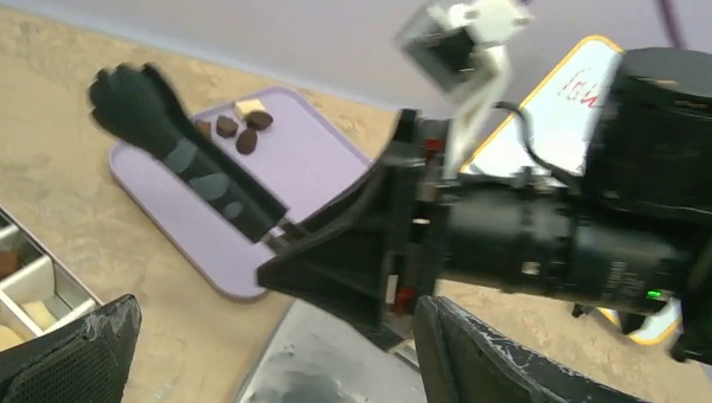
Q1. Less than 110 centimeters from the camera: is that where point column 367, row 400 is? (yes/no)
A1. Yes.

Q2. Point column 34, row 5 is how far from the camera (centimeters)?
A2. Approximately 60.2 centimeters.

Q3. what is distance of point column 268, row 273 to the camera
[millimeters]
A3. Approximately 286 millimeters.

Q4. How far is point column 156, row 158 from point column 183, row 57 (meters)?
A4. Approximately 0.454 meters.

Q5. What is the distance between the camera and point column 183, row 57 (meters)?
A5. Approximately 0.672 meters.

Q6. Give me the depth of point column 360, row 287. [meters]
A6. Approximately 0.264 meters.

